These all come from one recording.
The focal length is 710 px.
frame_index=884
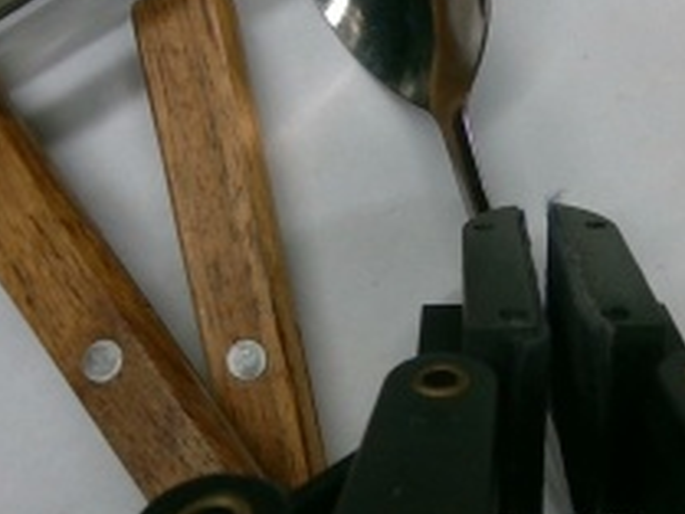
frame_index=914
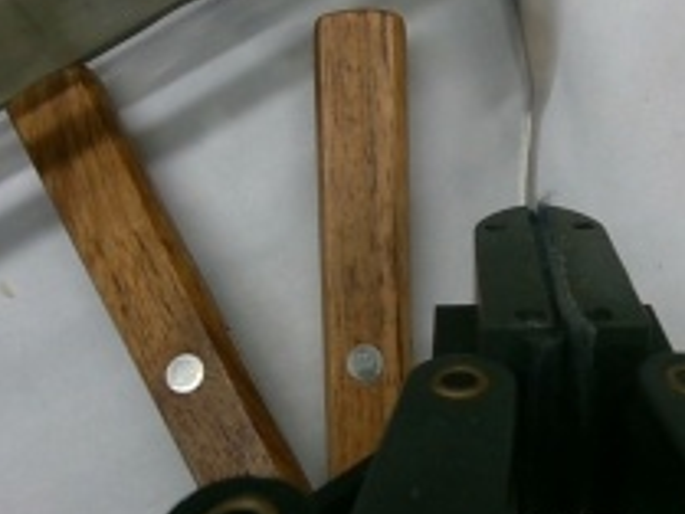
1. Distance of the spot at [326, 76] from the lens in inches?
It's roughly 4.9 inches from the lens.
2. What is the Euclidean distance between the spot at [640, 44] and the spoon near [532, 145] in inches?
~1.2 inches
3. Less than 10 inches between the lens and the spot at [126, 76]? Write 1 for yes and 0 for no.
1
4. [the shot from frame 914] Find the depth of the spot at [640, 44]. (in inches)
It's 5.0 inches away.
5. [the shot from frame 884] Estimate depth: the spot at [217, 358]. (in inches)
Around 4.5 inches.
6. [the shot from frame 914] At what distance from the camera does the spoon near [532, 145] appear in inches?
I'd estimate 5.1 inches.
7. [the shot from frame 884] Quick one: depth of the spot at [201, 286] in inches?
Depth: 4.6 inches.
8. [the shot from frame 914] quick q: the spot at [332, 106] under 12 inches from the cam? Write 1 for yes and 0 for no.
1
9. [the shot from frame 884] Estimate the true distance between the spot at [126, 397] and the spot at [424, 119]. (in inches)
approx 2.5 inches
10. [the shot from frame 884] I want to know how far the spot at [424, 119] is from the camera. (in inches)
Approximately 4.8 inches.
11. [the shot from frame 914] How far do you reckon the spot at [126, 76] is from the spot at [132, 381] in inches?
About 2.2 inches.
